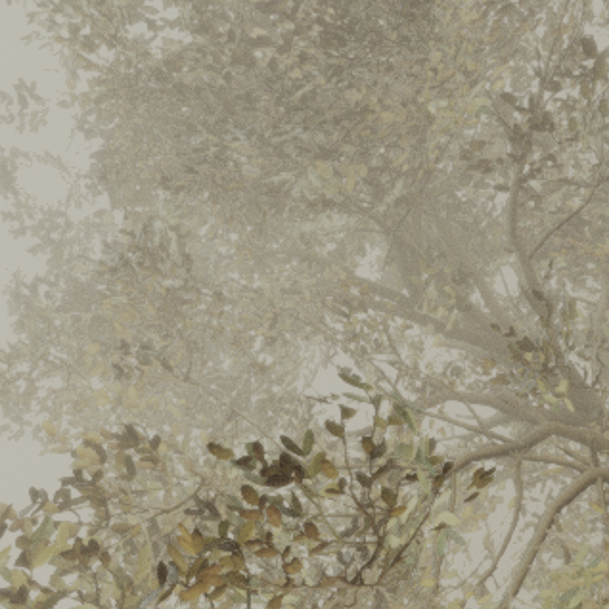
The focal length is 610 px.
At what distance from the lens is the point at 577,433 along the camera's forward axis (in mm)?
6457

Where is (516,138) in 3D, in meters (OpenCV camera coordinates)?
(2.06, -1.63, 5.75)

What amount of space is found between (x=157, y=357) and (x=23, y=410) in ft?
17.5

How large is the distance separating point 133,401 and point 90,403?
4.11 m

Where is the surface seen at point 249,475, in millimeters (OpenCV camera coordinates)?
(-284, 882, 3375)

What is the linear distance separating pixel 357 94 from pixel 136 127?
3.15m

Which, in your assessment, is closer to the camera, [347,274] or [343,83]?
[343,83]

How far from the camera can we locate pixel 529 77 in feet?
26.6

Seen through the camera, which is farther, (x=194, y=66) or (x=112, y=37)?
(x=194, y=66)

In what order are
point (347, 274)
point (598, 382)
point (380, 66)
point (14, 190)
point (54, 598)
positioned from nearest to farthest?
point (54, 598) → point (598, 382) → point (380, 66) → point (347, 274) → point (14, 190)

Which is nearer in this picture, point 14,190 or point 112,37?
point 112,37

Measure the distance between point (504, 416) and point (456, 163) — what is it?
3.57 metres

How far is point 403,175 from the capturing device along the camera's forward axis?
23.2 feet

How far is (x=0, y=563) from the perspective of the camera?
3497 mm

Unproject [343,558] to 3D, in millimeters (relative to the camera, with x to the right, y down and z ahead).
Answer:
(252, 1553, 4030)

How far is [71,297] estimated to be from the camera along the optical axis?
9.18m

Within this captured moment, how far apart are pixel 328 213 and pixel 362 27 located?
212 centimetres

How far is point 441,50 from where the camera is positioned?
5.22 m

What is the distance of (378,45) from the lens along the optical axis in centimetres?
557

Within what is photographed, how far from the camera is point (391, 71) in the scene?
237 inches

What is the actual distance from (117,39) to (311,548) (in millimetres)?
4892

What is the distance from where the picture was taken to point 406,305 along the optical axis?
828 centimetres

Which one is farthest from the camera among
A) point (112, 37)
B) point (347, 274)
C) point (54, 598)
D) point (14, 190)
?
point (14, 190)
